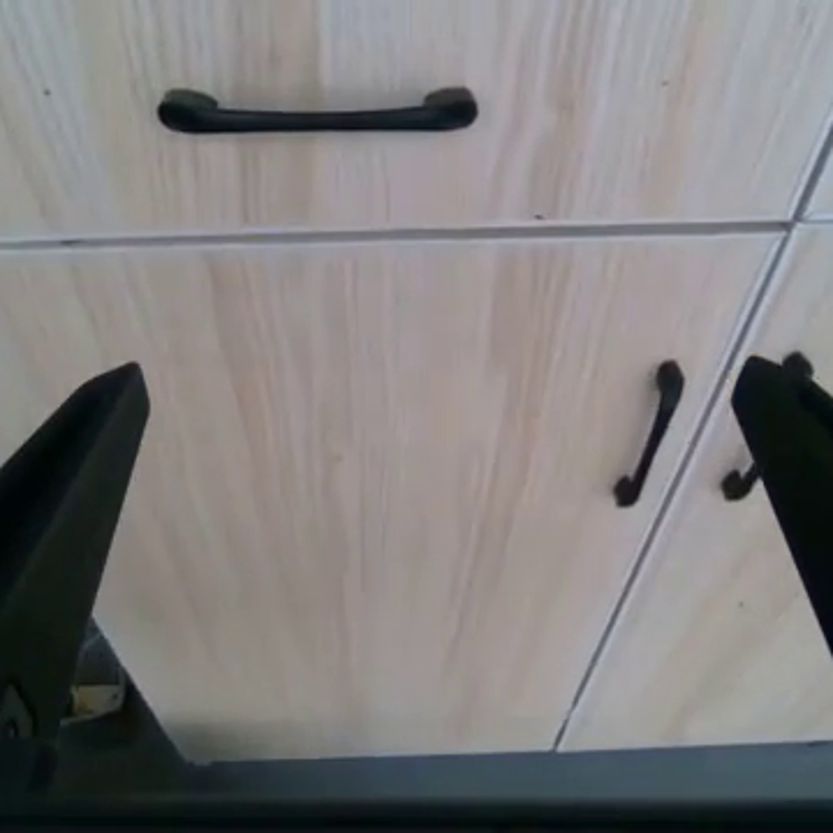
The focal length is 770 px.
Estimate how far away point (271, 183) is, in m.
0.35
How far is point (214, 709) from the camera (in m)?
0.87
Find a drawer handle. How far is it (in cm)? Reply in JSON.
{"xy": [190, 112], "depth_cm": 30.6}
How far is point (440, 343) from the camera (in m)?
0.44
